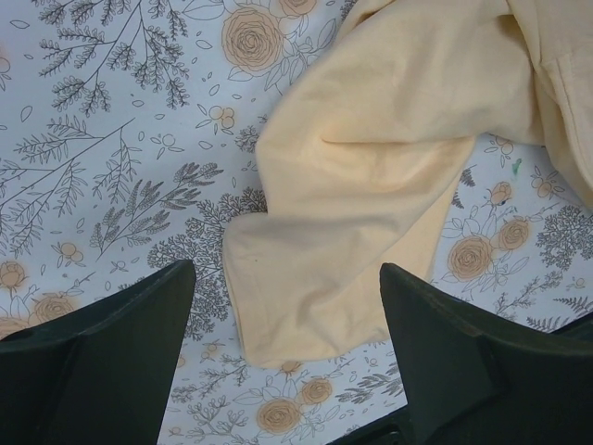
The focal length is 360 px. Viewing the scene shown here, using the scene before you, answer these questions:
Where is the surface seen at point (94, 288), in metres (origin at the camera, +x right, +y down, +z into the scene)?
(-0.144, 0.046, 0.266)

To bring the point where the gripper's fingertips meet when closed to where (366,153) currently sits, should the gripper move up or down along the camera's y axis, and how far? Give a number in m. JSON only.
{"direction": "up", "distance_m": 0.065}

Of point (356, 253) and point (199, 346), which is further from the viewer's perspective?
point (199, 346)

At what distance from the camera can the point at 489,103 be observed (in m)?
0.217

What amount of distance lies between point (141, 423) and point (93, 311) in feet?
0.114

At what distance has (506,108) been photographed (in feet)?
0.745

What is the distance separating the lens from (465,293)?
310 millimetres

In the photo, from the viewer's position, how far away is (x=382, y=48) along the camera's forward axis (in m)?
0.196

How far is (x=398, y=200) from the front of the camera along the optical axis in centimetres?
22.2

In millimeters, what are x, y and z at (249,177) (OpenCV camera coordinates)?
(-28, -34, 257)

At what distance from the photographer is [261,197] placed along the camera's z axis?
0.861 ft

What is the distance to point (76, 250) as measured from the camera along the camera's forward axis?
25.6cm

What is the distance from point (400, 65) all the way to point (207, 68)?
120 millimetres

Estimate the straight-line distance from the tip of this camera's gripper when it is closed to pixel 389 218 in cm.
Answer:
9.9

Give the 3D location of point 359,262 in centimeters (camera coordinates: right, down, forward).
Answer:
(4.7, 2.5, 24.5)

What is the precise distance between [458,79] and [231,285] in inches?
7.90

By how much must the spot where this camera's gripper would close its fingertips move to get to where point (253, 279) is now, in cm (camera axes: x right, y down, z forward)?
(-2.4, 2.1, 11.3)

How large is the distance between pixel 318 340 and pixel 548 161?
230 millimetres

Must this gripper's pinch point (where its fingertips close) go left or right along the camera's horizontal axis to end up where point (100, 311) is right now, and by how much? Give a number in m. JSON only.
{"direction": "left", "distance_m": 0.046}

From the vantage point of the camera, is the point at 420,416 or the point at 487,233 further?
the point at 487,233

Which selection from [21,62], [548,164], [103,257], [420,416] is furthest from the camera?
[548,164]

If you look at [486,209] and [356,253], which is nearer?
[356,253]

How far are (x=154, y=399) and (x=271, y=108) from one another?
19.2 centimetres

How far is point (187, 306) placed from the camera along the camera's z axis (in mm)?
145

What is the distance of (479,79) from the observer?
0.699 ft

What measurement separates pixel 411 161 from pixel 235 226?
0.125m

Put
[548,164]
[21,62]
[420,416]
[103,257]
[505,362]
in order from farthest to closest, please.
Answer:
1. [548,164]
2. [103,257]
3. [21,62]
4. [420,416]
5. [505,362]
